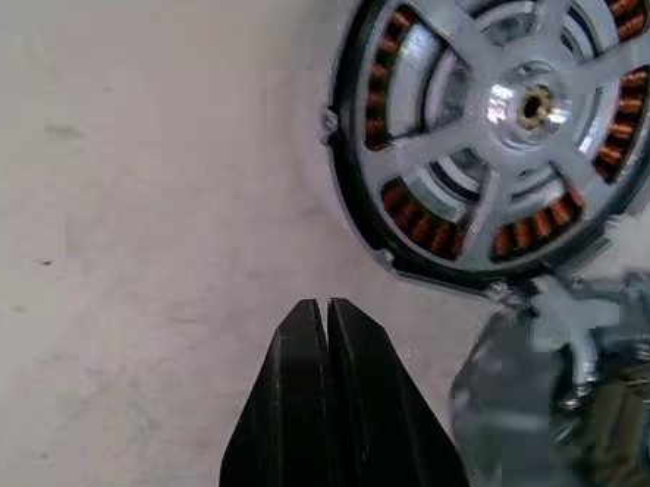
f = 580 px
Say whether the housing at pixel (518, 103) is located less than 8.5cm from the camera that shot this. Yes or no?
No

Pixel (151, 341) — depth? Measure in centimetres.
14.3cm from the camera.

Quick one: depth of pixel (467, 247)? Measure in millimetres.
Depth: 139mm.

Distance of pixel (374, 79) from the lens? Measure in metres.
0.123m or so.

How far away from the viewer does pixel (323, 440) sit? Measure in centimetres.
Around 7.1cm.

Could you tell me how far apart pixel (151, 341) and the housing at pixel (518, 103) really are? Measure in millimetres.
It's about 103mm.

